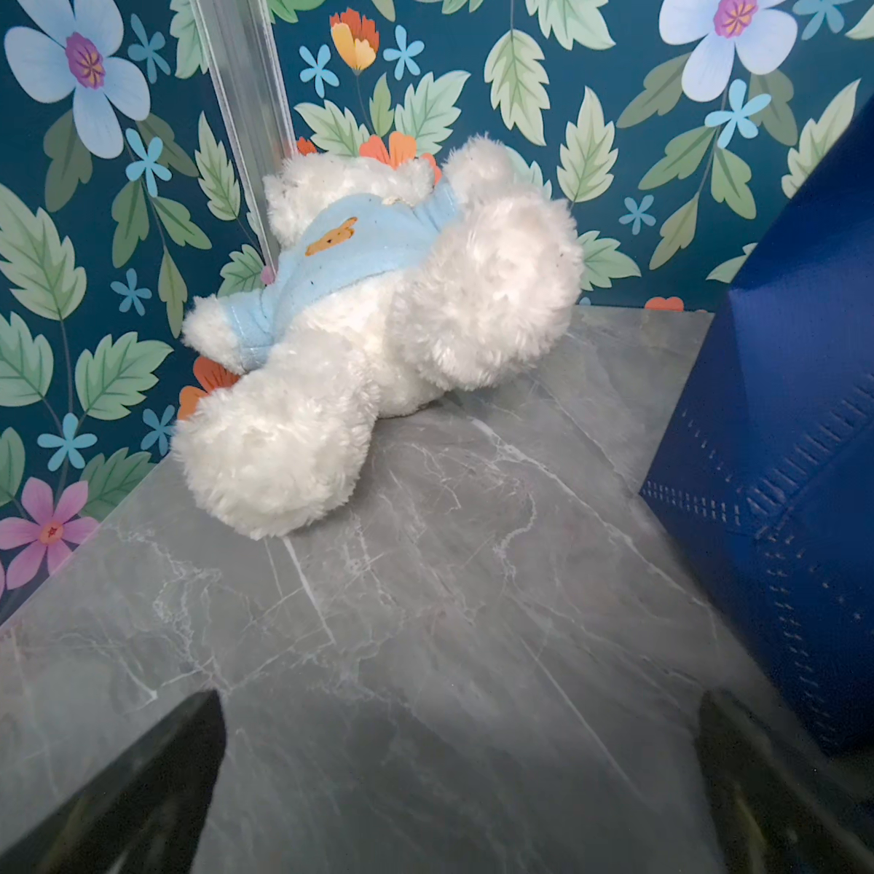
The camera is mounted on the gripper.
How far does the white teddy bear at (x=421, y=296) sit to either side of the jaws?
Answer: left 2.2 centimetres
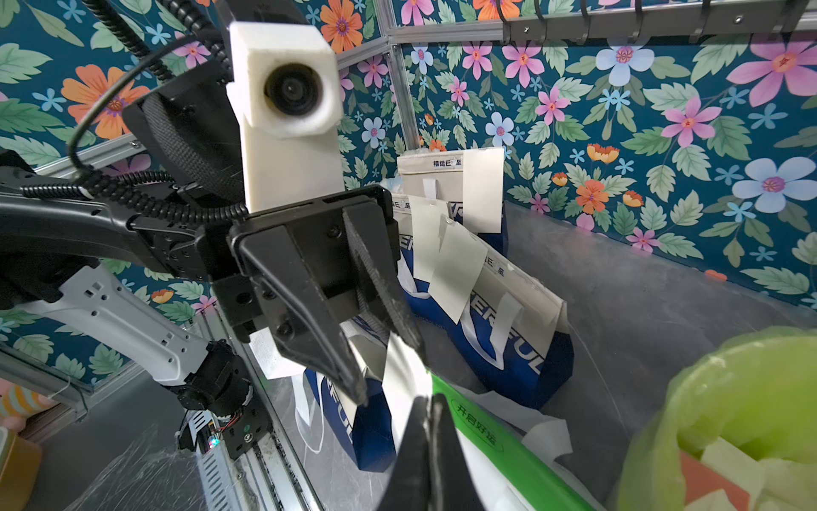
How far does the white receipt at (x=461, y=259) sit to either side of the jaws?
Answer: right 5.0 centimetres
